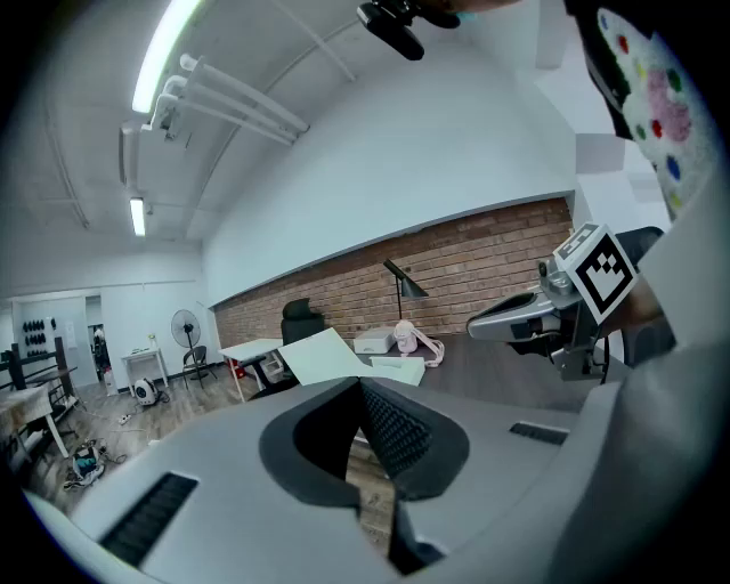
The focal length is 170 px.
Prompt: Determine whether pixel (456, 372) or pixel (379, 277) is closer to the camera.
A. pixel (456, 372)
B. pixel (379, 277)
Response: A. pixel (456, 372)

Prompt: how far apart pixel (326, 292) and pixel (379, 277)
A. 0.24 m
B. 1.09 m
C. 0.51 m
Response: C. 0.51 m

Prompt: Which of these two is further from the camera: pixel (326, 292), pixel (380, 197)?
A. pixel (326, 292)
B. pixel (380, 197)
Response: A. pixel (326, 292)

